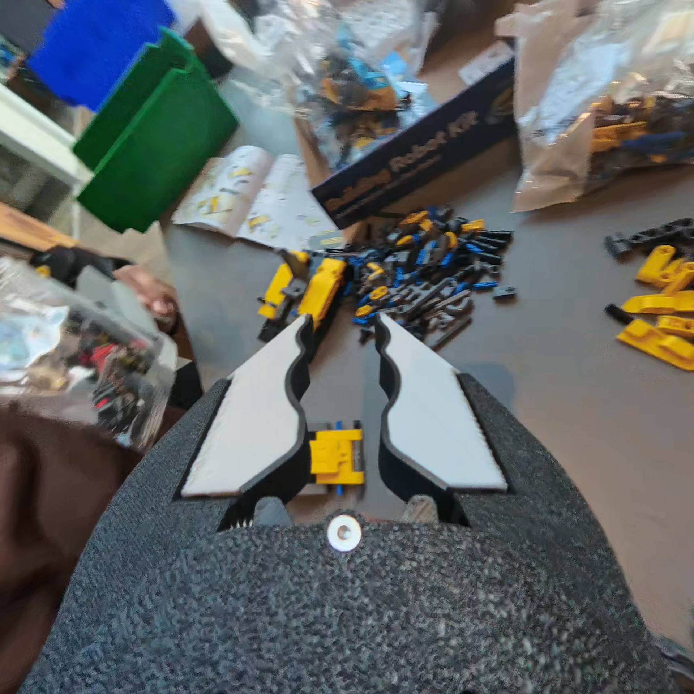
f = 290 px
Question: the depth at pixel (325, 21)? No need to be exact.
Answer: About 26cm.

Question: Distance of pixel (74, 213) relative to pixel (16, 606)? No need to be exact.
Answer: About 401cm.

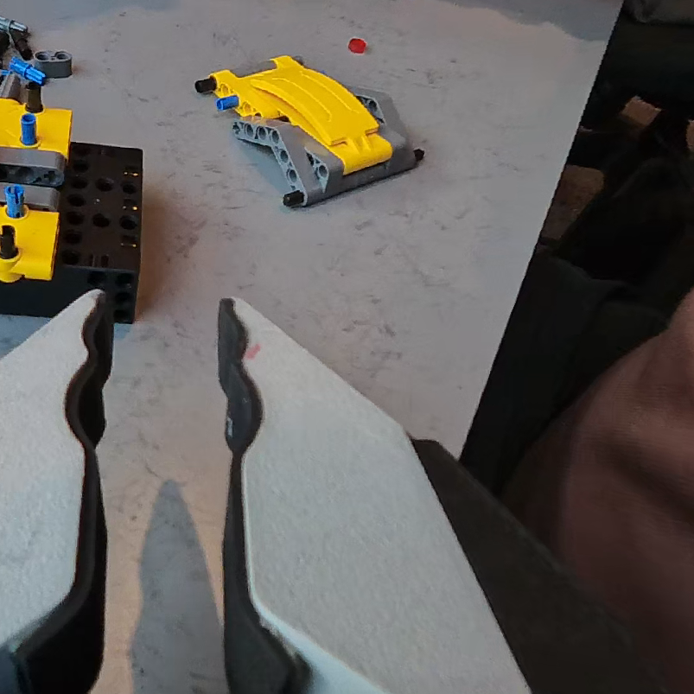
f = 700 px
Question: the depth at pixel (447, 433)? No need to be exact.
Answer: About 22cm.

Question: Distance of pixel (117, 668) relative to pixel (581, 665)? No need to be exact.
Answer: About 12cm.

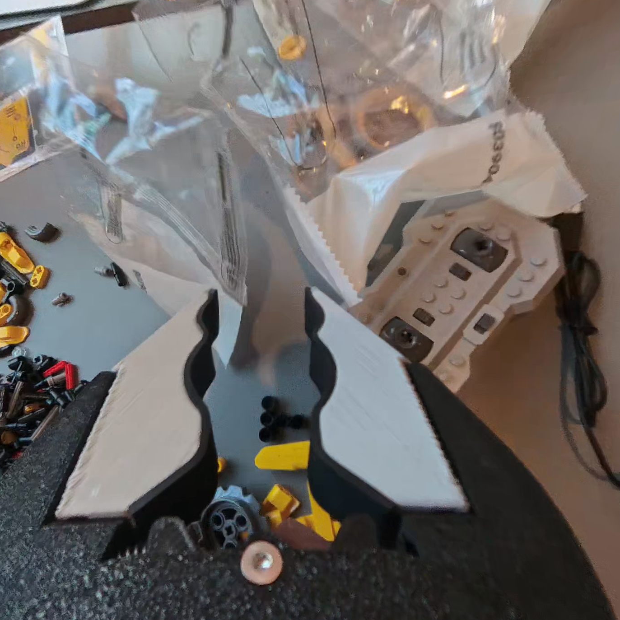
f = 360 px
Question: the depth at pixel (425, 602)? No need to be exact.
Answer: About 5cm.

Question: Distance of pixel (0, 342) relative to pixel (425, 602)? No need to be exact.
Answer: About 28cm.

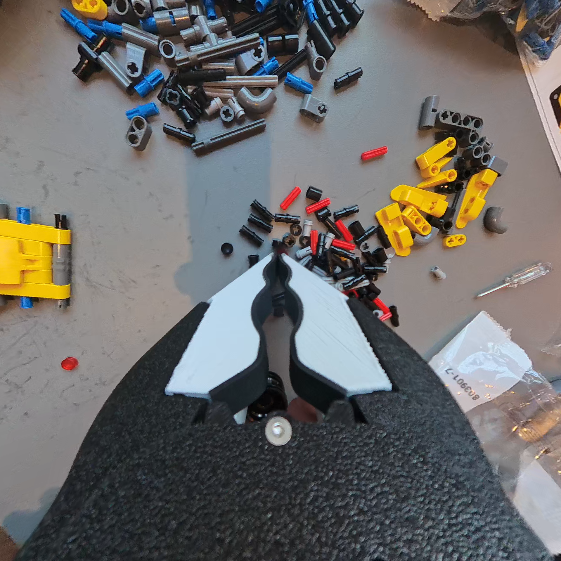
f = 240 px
Question: the depth at pixel (197, 340)? No need to be exact.
Answer: About 8cm.

Question: Distance of pixel (443, 106) relative to pixel (197, 340)? No need to be exact.
Answer: About 20cm.

